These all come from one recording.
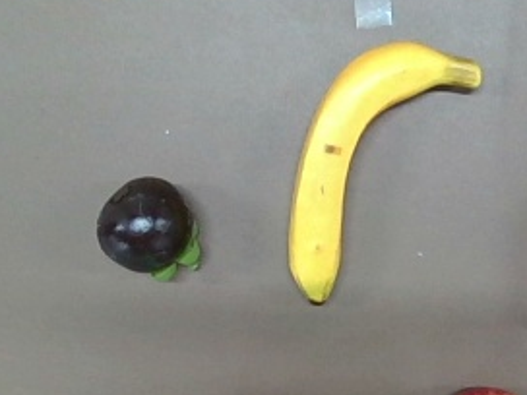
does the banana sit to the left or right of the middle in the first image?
Right.
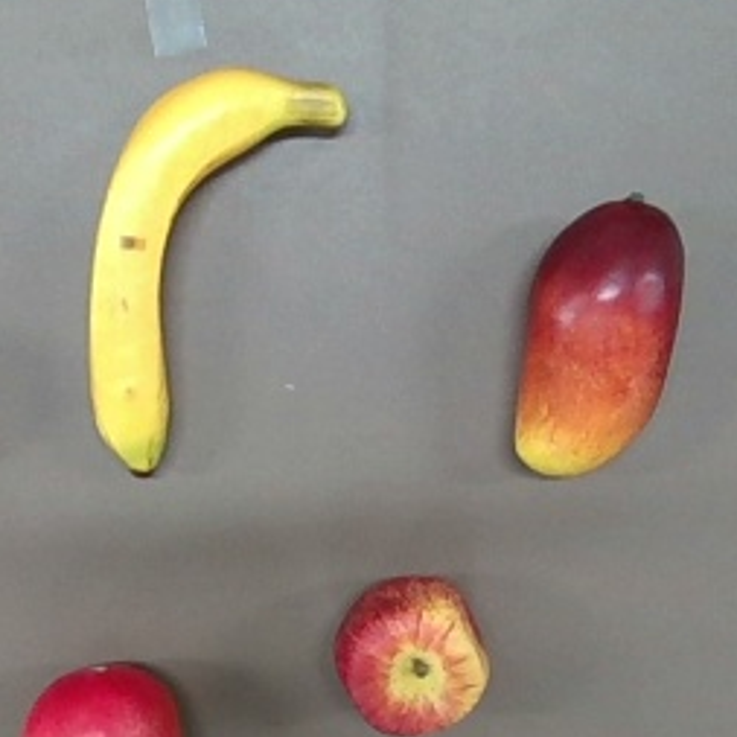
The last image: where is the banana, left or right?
Left.
